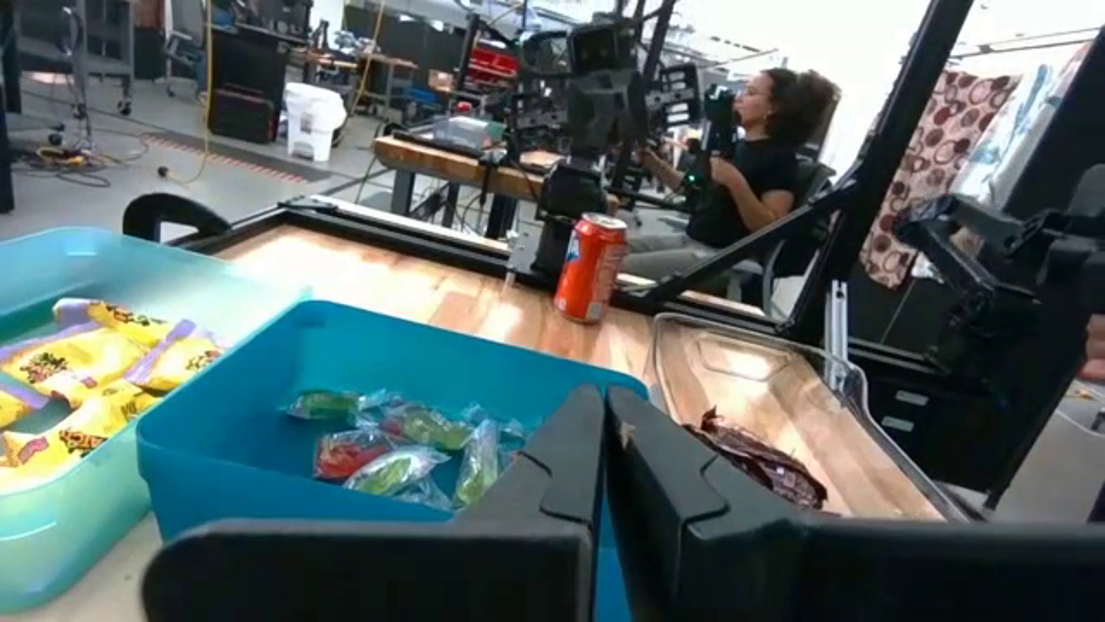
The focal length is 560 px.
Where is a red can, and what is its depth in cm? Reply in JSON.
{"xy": [596, 247], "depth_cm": 63.9}
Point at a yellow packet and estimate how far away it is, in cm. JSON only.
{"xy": [144, 329], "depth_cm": 38.5}
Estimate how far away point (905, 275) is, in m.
3.12
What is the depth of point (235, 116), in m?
4.85
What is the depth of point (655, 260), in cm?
212.4
